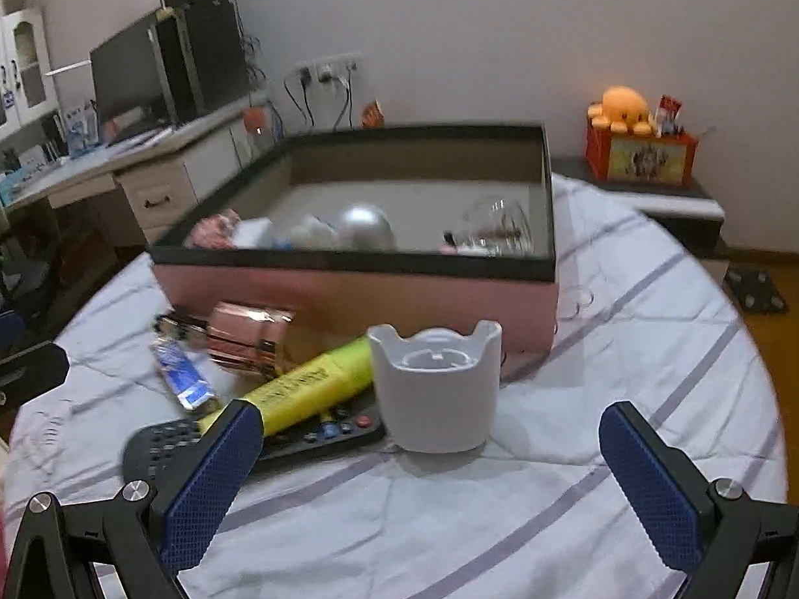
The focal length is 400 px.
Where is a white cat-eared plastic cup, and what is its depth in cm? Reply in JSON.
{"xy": [435, 378], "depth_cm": 14.9}
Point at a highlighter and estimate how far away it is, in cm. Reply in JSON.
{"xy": [340, 372], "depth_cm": 18.4}
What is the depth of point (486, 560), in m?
0.126
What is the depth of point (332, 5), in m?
1.050
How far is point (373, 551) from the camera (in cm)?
13.3
